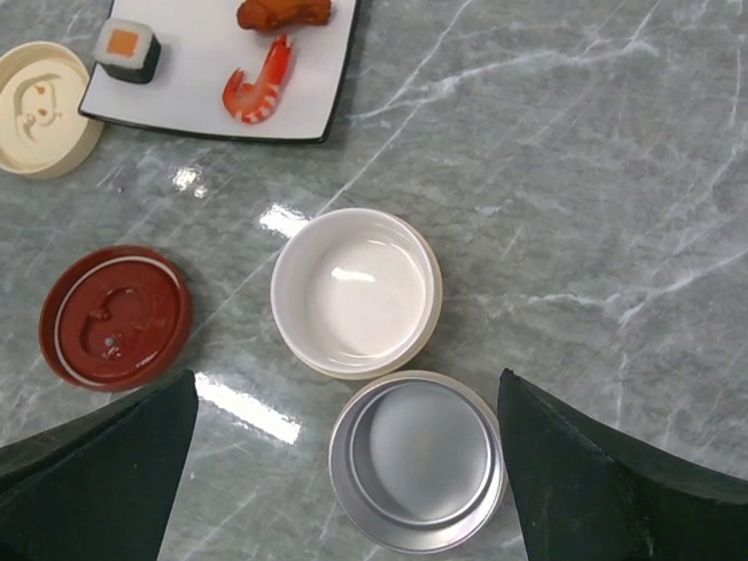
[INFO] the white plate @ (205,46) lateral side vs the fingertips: left
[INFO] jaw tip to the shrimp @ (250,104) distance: 33cm
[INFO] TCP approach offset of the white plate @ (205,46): 36cm
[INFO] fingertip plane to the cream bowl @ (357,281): 19cm
